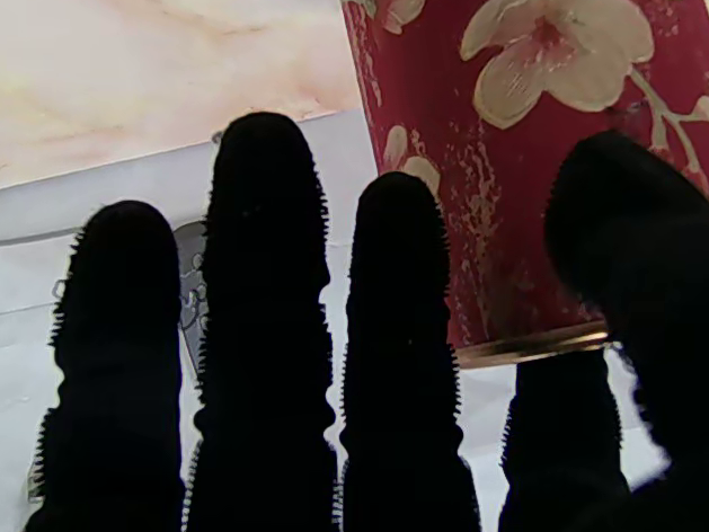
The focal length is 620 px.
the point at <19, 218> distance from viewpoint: 38.5 cm.
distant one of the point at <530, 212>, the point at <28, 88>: The point at <28, 88>.
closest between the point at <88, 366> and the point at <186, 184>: The point at <88, 366>.
